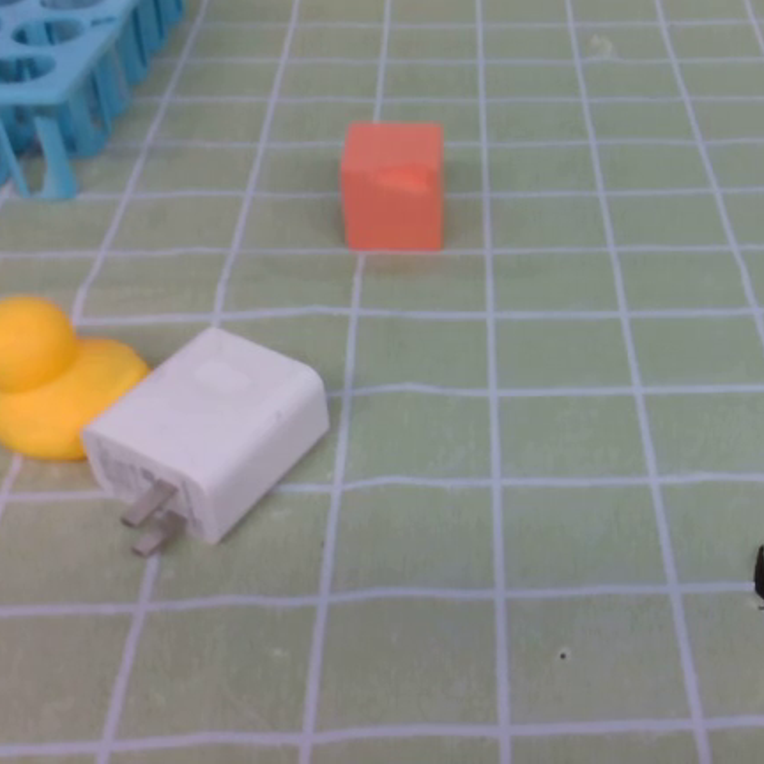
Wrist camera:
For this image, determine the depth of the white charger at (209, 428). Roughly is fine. Roughly 31cm
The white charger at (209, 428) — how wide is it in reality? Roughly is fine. Roughly 7cm
